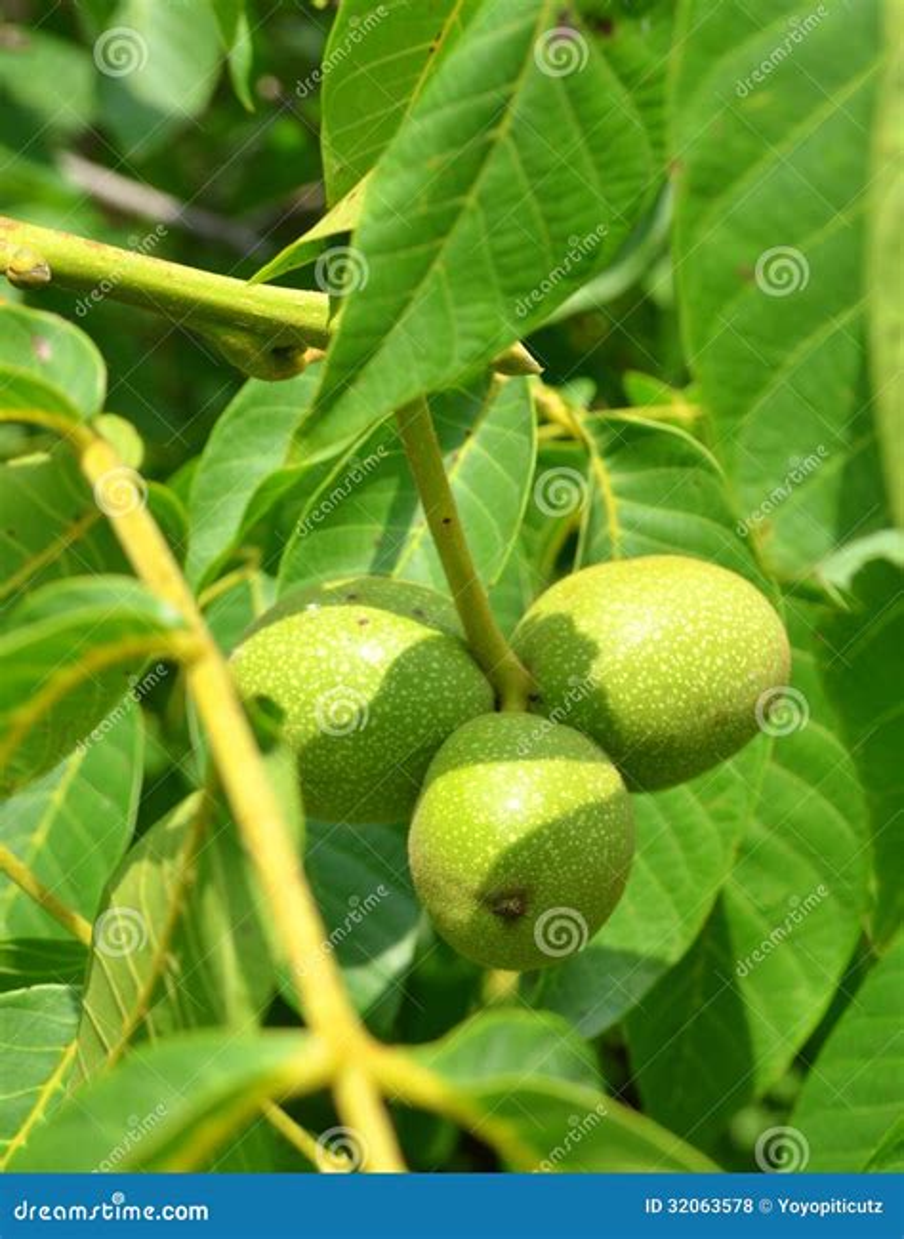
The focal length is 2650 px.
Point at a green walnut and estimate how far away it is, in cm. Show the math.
Location: (657, 662)
Edge pixels: (515, 635), (786, 683)
Size in pixels = sqrt((786 - 515)**2 + (683 - 635)**2) = 275 px
Physical size ~ 4.9 cm
Distance from the camera = focal length * physical size / size in pixels = 2650 * 4.9 / 275 = 47.2 cm
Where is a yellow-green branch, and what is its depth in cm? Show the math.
Location: (458, 557)
Edge pixels: (405, 408), (512, 706)
Size in pixels = sqrt((512 - 405)**2 + (706 - 408)**2) = 317 px
Physical size ~ 5.4 cm
Distance from the camera = focal length * physical size / size in pixels = 2650 * 5.4 / 317 = 45.1 cm
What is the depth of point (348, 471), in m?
0.521
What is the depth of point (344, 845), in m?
0.550
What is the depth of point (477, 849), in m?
0.442
